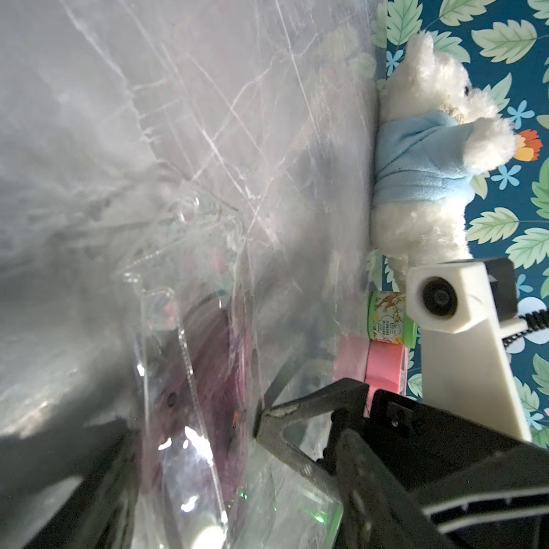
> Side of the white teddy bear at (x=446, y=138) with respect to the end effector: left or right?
right
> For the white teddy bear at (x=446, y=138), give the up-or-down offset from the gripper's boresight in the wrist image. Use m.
up 0.055
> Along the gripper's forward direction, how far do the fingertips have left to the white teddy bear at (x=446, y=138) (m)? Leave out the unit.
0.265
